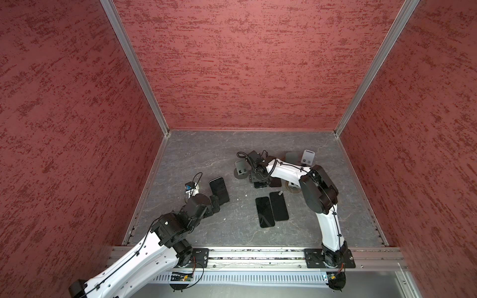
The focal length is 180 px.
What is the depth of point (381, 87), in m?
0.891
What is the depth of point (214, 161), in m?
1.078
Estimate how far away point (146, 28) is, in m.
0.793
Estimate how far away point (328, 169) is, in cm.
104.9
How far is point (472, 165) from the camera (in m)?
0.536
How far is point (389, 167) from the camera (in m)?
0.834
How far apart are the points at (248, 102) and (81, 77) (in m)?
0.749
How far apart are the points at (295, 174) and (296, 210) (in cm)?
37.5
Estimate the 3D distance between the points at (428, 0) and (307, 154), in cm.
75.0
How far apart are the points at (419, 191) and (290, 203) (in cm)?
50.7
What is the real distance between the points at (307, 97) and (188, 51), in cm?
68.4
